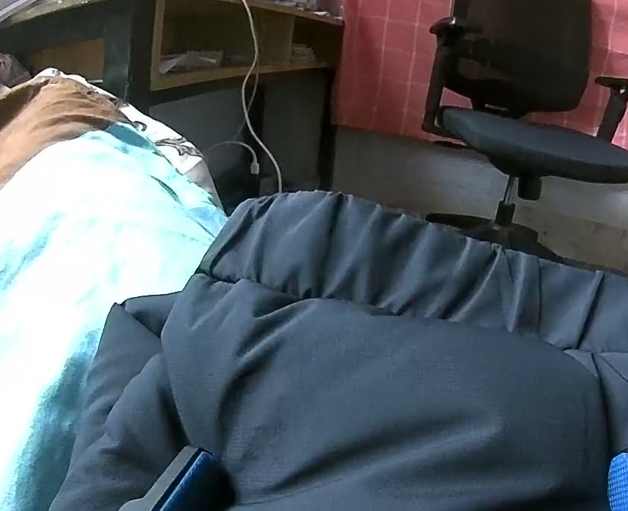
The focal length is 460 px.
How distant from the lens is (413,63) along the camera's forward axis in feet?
4.38

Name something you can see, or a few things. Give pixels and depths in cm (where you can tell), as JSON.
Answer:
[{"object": "dark navy padded jacket", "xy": [407, 386]}, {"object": "wooden desk", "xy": [197, 27], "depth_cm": 66.3}]

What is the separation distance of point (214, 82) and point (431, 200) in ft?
3.35

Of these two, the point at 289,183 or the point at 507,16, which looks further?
the point at 289,183

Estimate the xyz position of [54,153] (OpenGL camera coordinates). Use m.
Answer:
(-0.202, 0.083, -0.307)

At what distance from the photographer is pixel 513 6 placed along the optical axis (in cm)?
108.7

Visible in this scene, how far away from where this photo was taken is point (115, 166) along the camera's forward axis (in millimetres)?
317

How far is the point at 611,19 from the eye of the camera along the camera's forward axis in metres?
1.10

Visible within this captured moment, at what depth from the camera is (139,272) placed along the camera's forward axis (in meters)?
0.23

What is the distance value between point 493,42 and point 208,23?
820mm

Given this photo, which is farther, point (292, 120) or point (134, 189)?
point (292, 120)

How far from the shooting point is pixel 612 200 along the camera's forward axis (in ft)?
4.48

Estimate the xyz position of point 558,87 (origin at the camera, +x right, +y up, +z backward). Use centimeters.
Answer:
(68.3, 52.1, -115.3)

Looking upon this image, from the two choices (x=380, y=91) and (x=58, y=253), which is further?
(x=380, y=91)

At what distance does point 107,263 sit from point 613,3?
1562 mm

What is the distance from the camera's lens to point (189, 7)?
613mm

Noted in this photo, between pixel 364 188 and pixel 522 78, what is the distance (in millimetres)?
688

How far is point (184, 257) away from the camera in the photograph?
25.2 cm
